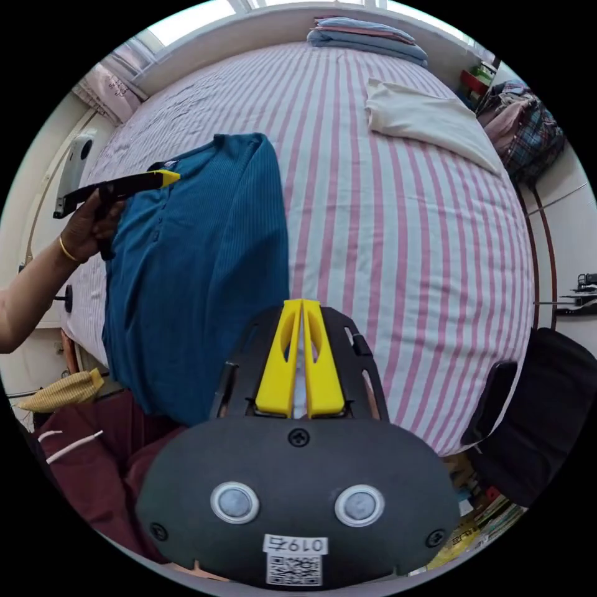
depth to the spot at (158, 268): 26.2 centimetres
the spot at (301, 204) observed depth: 22.1 centimetres
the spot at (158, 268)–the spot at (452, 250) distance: 48.4 centimetres
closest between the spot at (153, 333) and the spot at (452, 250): the spot at (452, 250)
